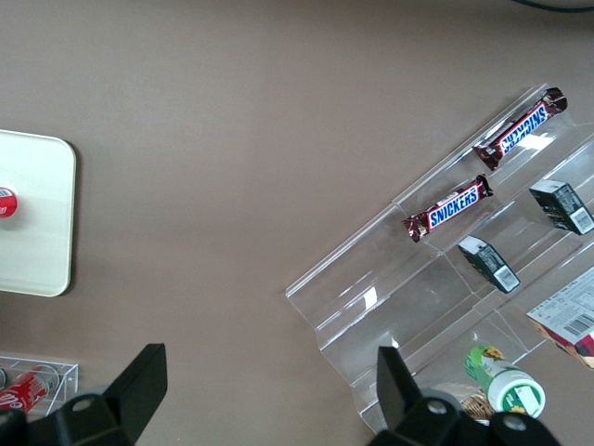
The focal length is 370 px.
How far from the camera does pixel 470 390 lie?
0.558 meters

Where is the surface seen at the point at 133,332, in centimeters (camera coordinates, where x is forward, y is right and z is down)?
(63.3, -29.0, 19.1)

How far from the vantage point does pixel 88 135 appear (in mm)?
591

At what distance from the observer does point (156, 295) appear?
2.041ft

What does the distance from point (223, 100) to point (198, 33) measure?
0.338 ft

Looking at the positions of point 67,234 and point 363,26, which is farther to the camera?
point 67,234

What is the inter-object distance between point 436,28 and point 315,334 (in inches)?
20.63

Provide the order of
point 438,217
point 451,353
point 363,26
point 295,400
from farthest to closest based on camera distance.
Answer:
point 295,400 > point 451,353 > point 363,26 > point 438,217

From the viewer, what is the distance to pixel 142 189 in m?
0.603

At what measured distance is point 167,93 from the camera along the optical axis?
1.900ft

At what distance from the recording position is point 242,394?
2.113ft

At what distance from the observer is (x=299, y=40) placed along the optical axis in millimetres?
564

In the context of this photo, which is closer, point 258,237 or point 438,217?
point 438,217

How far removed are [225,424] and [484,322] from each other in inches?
18.58

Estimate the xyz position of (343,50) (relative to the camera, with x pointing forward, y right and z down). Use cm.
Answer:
(56.7, 6.3, -26.0)

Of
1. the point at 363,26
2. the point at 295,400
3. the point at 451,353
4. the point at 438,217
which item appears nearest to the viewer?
the point at 438,217

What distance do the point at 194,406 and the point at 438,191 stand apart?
1.818 feet

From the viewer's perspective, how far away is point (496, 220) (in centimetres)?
59.2

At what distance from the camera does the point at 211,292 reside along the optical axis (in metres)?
0.620

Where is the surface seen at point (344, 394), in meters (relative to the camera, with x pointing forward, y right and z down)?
(0.643, 0.073, 0.303)

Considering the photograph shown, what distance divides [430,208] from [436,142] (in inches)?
4.86

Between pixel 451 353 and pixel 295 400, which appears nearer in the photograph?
pixel 451 353

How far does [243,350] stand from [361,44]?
533 millimetres
